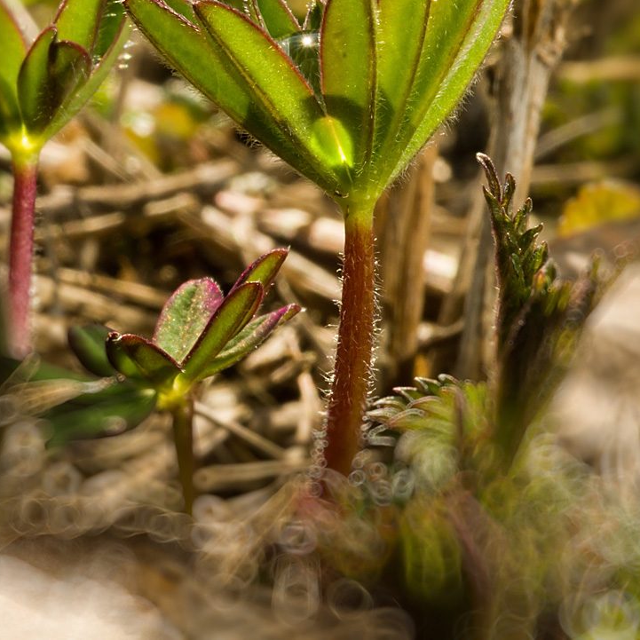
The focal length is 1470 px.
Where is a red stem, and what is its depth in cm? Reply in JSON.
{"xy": [351, 345], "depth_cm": 17.6}
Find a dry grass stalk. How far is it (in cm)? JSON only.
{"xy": [523, 100], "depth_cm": 19.9}
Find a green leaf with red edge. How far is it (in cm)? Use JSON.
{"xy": [403, 17], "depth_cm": 16.8}
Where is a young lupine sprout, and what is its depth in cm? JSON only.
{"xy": [346, 97], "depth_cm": 16.8}
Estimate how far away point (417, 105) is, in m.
0.170
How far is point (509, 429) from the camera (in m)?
0.170
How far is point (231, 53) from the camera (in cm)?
16.6
